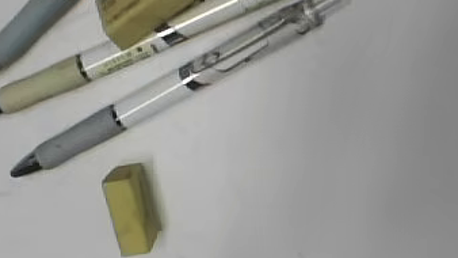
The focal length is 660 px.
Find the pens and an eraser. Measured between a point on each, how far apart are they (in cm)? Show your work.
Pens: pixel (134, 110), depth ~ 25.9 cm
Eraser: pixel (132, 211), depth ~ 25.6 cm
Offset in the image plane ~ 3.9 cm
Depth offset = 25.9 - 25.6 = 0.3 cm
Distance = sqrt(offset in the image plane**2 + depth offset**2) = sqrt(3.9**2 + 0.3**2) = 3.9 cm
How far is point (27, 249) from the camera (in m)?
0.294
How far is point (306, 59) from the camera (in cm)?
24.4
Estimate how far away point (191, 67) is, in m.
0.250
